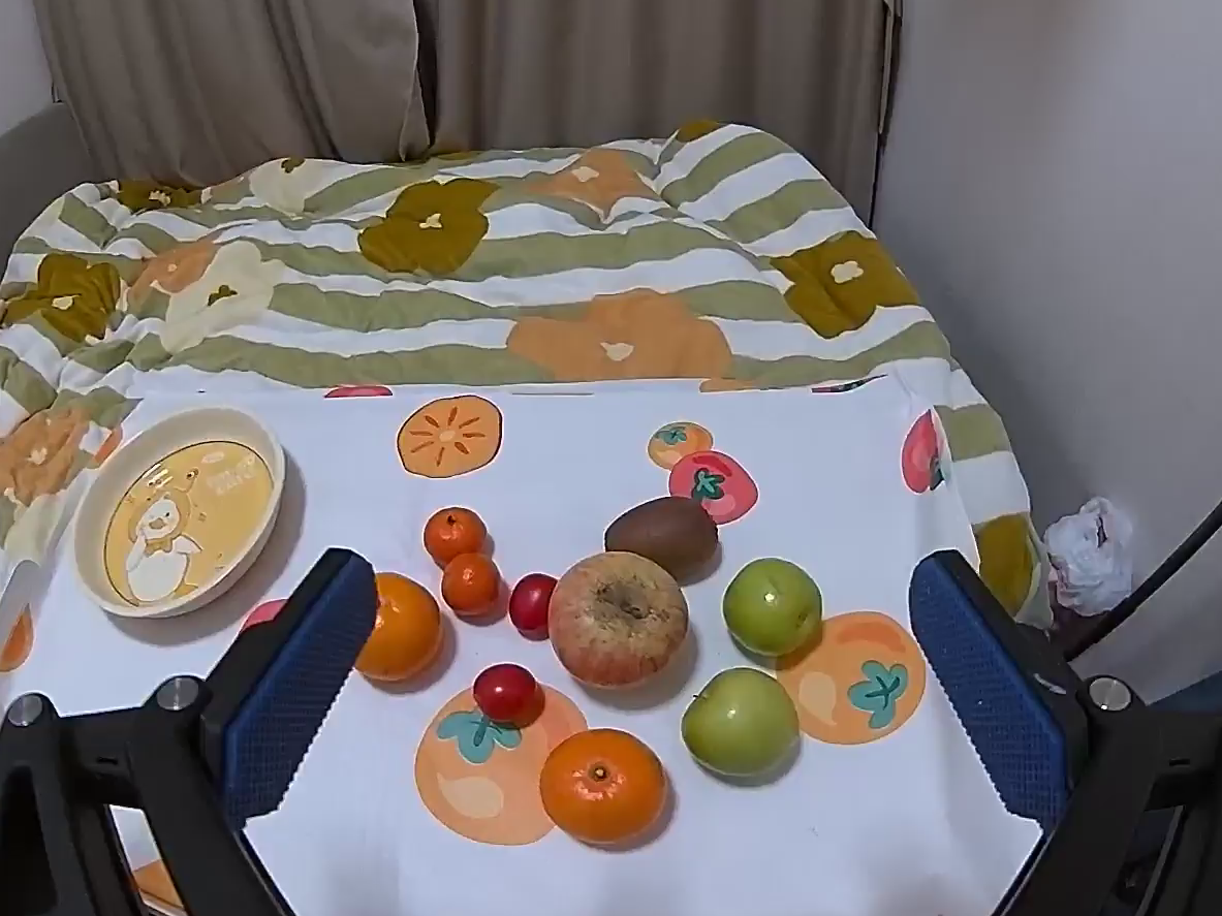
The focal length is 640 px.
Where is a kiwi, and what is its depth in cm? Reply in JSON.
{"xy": [661, 537], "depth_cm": 35.6}
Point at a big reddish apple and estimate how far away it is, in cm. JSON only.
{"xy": [618, 620], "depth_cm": 28.6}
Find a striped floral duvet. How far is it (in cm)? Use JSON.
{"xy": [450, 280], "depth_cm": 95.1}
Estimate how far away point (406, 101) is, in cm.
115.5
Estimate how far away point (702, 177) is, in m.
1.15
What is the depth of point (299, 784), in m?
0.26
